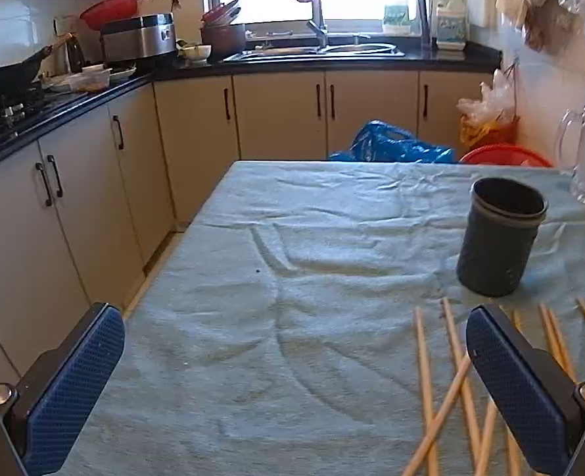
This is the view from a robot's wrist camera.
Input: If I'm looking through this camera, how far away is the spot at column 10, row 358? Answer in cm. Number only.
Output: 81.7
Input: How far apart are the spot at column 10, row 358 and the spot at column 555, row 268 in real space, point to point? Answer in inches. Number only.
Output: 44.8
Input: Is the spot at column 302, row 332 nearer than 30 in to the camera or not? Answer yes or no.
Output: Yes
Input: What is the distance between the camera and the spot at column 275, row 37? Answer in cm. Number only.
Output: 189.6
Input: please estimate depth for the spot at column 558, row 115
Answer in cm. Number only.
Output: 93.8
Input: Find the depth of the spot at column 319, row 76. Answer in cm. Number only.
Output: 145.8
